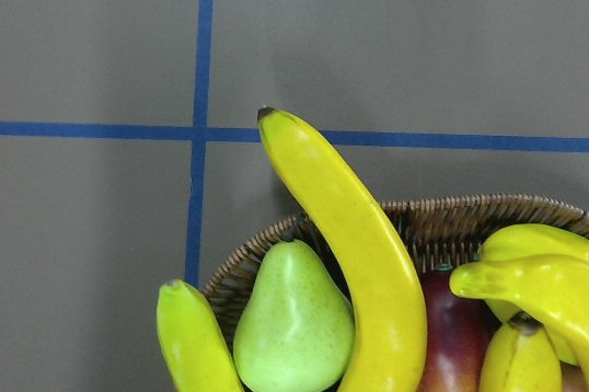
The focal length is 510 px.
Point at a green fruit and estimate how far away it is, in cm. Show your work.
Position in the image: (295, 330)
Edge pixels: (246, 304), (351, 345)
Size in the image = sqrt((351 - 246)^2 + (345 - 304)^2) = 113 px
Actual size ≈ 6.5 cm
Depth = focal length * actual size / size in the image = 510 * 6.5 / 113 = 29.3 cm
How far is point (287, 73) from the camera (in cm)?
36.1
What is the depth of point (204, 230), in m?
0.359
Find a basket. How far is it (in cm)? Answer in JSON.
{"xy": [441, 230], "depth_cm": 33.0}
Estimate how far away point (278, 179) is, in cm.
35.9
